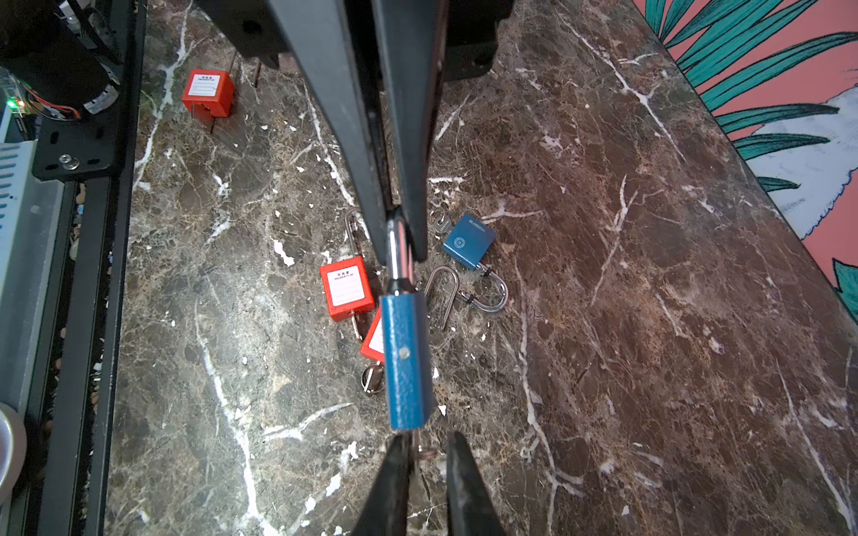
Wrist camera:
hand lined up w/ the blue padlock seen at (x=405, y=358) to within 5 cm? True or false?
true
